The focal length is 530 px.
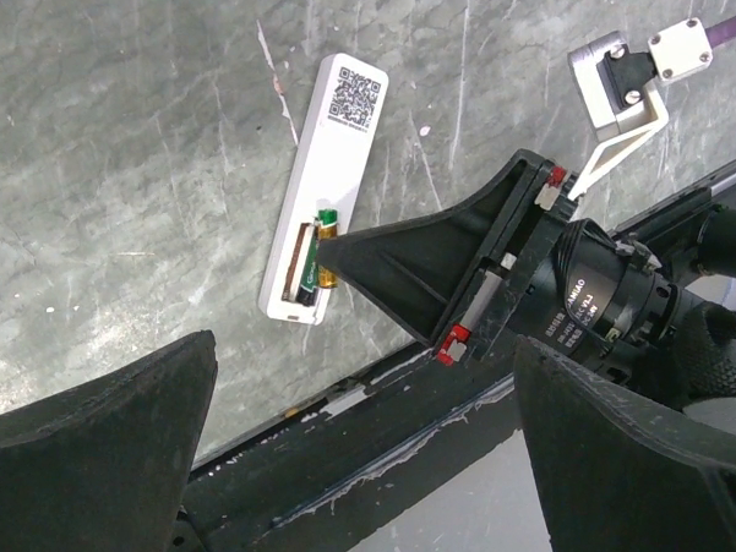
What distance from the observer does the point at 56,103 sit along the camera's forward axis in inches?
9.67

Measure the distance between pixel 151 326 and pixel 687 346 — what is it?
255 mm

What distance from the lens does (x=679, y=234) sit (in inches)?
18.72

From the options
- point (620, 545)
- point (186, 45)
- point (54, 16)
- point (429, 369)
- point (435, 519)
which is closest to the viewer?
point (620, 545)

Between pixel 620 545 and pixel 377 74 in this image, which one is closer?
pixel 620 545

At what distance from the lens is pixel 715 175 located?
0.501 m

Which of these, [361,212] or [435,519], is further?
[435,519]

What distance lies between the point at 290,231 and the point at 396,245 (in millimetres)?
62

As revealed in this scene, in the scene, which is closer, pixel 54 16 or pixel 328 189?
pixel 54 16

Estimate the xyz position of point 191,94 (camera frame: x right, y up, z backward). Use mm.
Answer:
(-89, 92, -271)

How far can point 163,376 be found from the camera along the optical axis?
116 mm

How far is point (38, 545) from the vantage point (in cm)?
7.5

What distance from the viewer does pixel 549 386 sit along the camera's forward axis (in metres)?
0.115

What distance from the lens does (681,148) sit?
467 mm

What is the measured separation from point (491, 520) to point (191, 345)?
0.407 m

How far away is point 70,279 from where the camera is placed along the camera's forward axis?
264 mm

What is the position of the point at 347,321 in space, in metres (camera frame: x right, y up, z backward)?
(-0.013, -0.029, -0.344)

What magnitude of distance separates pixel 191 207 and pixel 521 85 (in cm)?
23.7

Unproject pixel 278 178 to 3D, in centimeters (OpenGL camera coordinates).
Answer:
(-5.0, 5.5, -30.2)

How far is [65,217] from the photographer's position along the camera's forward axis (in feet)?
0.845

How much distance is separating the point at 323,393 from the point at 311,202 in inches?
5.21

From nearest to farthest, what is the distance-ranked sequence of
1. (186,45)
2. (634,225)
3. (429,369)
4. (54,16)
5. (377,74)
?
(54,16), (186,45), (377,74), (429,369), (634,225)

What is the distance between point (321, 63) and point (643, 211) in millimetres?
329
